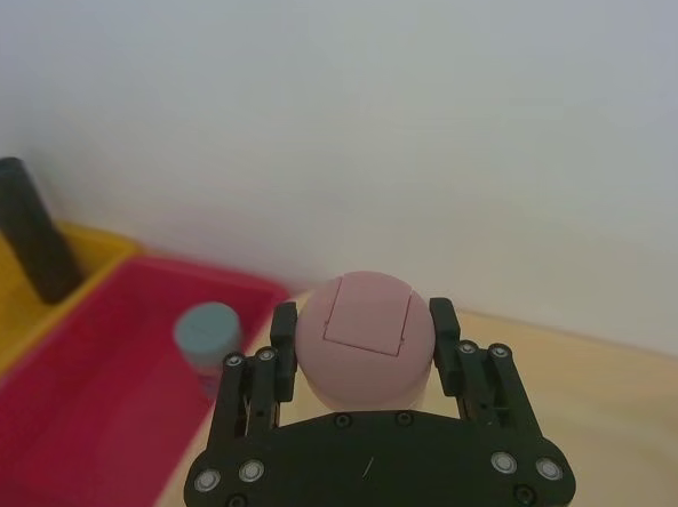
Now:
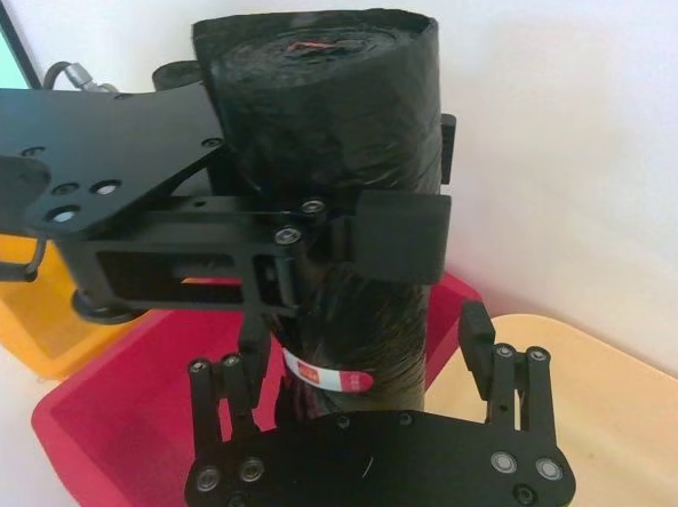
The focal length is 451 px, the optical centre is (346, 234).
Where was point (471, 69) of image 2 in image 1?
[215, 124]
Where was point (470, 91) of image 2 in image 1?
[221, 139]
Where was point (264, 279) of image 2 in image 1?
moved
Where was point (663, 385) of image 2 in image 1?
hidden
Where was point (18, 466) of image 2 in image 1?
out of view
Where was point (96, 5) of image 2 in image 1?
out of view
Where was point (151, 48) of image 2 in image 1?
out of view
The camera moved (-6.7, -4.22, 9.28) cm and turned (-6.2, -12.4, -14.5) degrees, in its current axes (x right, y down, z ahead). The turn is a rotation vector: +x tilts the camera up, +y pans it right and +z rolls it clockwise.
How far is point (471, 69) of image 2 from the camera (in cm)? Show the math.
Match in image 1: (215, 124)
Lens distortion: small
With the camera's turn undone = (215, 124) rotated by (6.2, 12.4, 14.5) degrees = (350, 58)
Shift in x = 350 − 471 = -121 px
Pixels from centre = 350 − 346 = 4 px
Depth = (focal length × move right − pixels from centre × move ahead) ÷ shift = (451 × (-6.7) − 4 × 9.28) ÷ (-121) = (-3021.7 − 37.12) ÷ (-121) = -3058.82 ÷ (-121) = 25.3 cm
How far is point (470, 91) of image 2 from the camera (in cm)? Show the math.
Match in image 1: (221, 139)
Lens distortion: small
With the camera's turn undone = (221, 139) rotated by (6.2, 12.4, 14.5) degrees = (352, 74)
Shift in x = 352 − 470 = -118 px
Pixels from centre = 352 − 346 = 6 px
Depth = (focal length × move right − pixels from centre × move ahead) ÷ shift = (451 × (-6.7) − 6 × 9.28) ÷ (-118) = (-3021.7 − 55.68) ÷ (-118) = -3077.38 ÷ (-118) = 26.1 cm
